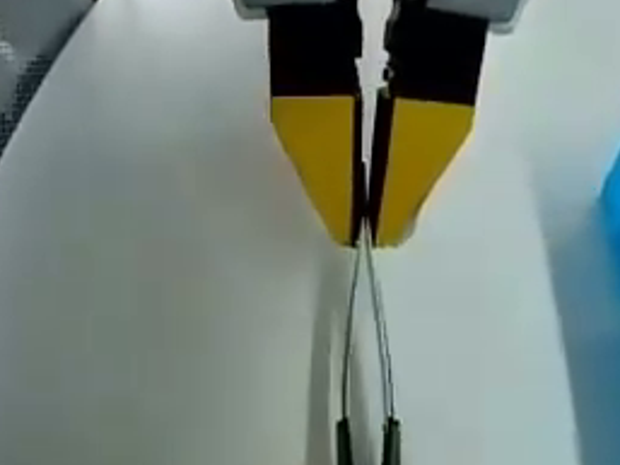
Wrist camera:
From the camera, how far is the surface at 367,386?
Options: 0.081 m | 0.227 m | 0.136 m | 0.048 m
0.136 m
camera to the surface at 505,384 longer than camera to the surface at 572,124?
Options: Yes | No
No
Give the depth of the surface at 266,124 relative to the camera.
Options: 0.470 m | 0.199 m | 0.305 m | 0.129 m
0.199 m
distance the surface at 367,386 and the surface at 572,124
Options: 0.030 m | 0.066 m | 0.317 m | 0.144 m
0.144 m
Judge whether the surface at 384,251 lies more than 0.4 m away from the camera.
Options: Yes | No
No
